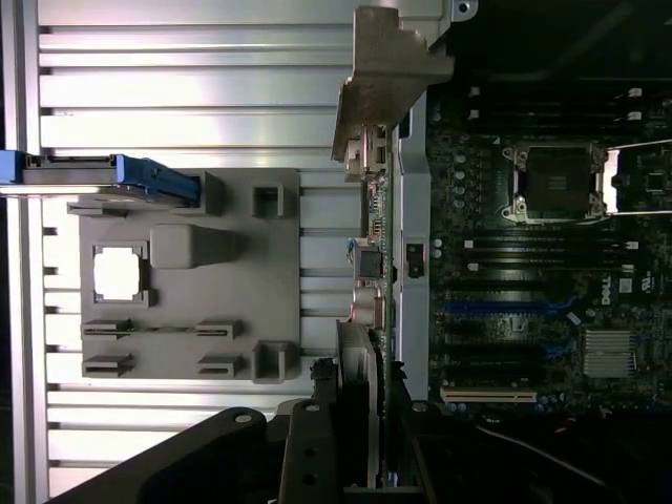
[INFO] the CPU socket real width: 8 centimeters
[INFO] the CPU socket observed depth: 38 centimeters
